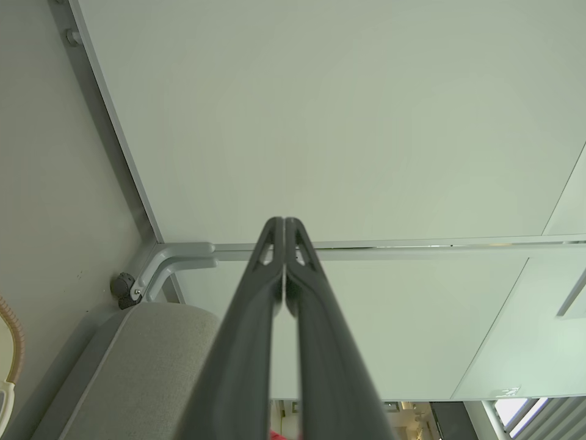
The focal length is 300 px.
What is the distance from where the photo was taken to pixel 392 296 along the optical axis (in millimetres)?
1102

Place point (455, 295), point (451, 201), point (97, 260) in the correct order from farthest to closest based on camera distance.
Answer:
point (455, 295) → point (451, 201) → point (97, 260)

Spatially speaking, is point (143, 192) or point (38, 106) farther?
point (143, 192)

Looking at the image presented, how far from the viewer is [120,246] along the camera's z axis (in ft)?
2.751

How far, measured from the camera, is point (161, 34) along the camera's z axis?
23.48 inches

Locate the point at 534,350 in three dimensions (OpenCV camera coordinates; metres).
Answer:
(1.054, 0.569, 1.332)

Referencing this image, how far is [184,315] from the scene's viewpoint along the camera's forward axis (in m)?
0.689

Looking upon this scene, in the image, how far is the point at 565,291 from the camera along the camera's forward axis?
109.8 centimetres

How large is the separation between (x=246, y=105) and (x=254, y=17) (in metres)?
0.179

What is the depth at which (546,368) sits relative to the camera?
4.676 ft

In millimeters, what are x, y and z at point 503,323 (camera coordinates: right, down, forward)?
(829, 406, 1204)

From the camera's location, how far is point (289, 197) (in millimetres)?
835

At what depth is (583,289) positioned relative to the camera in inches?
43.46

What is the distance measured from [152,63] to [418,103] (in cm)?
60.6

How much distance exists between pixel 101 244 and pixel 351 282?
0.790 metres

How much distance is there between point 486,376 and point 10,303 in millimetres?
1827

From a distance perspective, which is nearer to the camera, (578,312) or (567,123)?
(567,123)

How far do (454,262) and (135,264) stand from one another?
1027mm

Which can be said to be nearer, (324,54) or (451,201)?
(324,54)

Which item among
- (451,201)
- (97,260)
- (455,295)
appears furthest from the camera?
(455,295)

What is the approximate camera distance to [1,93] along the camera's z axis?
479 millimetres

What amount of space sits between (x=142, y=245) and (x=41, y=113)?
0.496m

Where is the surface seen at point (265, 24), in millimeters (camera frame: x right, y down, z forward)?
(-55, -402, 587)
